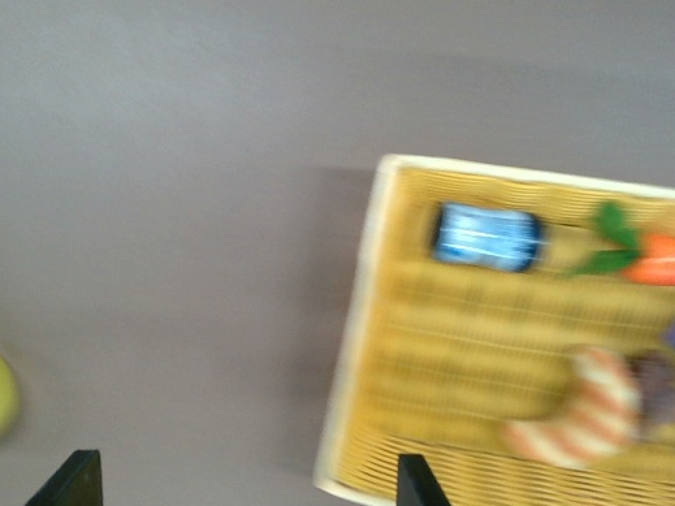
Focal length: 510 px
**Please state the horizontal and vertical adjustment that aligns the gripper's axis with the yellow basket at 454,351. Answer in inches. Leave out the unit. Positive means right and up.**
(6.4, -1.4)

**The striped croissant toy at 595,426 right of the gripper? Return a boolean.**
true

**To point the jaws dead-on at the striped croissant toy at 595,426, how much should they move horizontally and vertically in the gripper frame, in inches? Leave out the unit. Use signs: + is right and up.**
(10.7, -3.6)

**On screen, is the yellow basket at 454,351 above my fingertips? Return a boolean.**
true

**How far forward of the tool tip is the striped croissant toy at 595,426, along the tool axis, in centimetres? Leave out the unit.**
24.6

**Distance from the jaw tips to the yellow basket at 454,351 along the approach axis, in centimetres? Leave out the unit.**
28.1

